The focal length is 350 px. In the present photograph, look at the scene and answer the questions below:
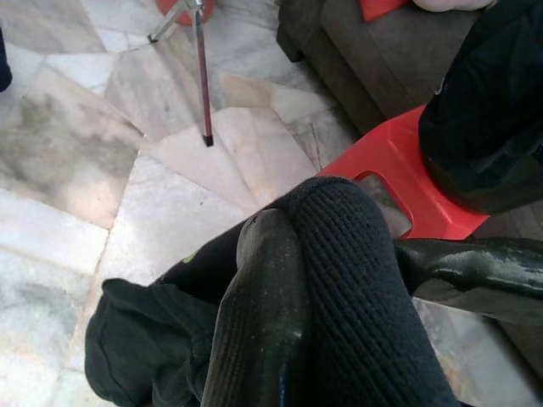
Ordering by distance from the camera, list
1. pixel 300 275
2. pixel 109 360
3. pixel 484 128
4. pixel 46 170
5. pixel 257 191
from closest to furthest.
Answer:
pixel 300 275 < pixel 109 360 < pixel 484 128 < pixel 46 170 < pixel 257 191

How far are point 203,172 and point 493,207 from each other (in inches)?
26.98

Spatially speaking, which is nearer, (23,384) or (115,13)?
(23,384)

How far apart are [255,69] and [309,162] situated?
383 millimetres

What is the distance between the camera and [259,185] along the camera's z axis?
1.004 m

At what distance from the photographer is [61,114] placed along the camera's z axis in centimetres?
85.2

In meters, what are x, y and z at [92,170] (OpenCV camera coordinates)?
(-0.445, -0.079, 0.828)

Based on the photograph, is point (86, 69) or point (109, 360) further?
point (86, 69)

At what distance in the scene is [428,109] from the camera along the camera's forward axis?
56.8 centimetres

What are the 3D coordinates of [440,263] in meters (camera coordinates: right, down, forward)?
(0.038, 0.014, 0.078)

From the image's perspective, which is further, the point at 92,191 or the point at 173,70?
the point at 173,70

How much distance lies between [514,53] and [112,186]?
32.22 inches

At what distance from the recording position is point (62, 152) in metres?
0.819

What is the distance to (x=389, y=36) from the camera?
3.017 ft

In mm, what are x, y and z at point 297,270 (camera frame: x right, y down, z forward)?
(4, 13, 65)

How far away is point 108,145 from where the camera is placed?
2.845 ft

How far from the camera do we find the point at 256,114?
111.0 centimetres

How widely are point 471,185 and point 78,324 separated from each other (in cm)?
79.4

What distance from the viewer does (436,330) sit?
109.3cm

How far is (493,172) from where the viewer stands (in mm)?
507

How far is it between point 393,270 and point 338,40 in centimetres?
112.4

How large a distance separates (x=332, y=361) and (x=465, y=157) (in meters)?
0.547

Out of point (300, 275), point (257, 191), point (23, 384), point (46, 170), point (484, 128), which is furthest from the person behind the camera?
point (257, 191)
